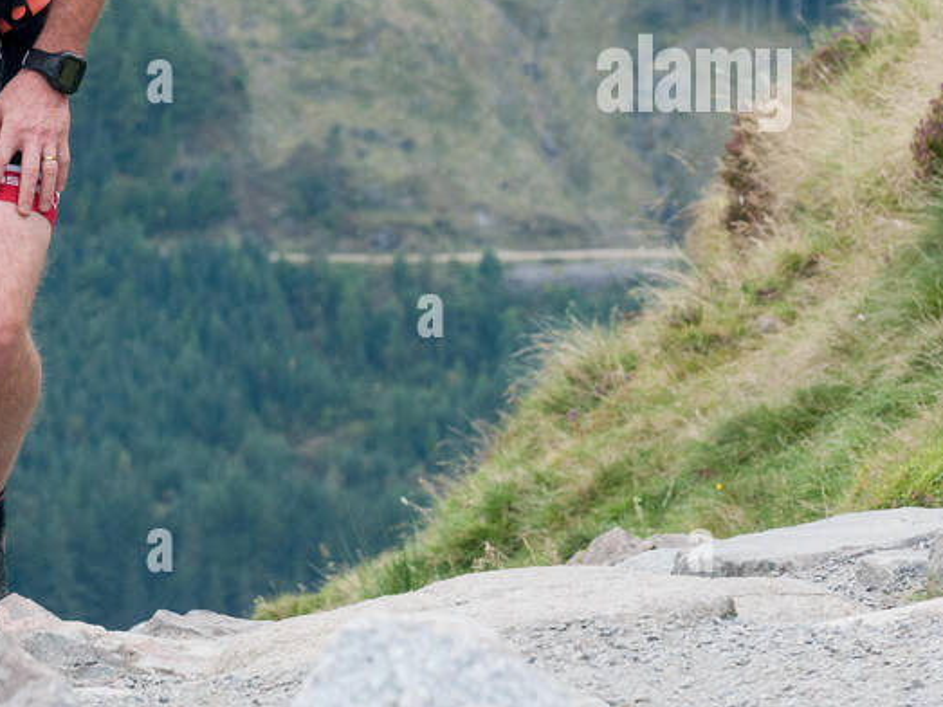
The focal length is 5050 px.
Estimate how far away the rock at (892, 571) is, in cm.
1178.1
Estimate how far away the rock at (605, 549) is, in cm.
1646.9
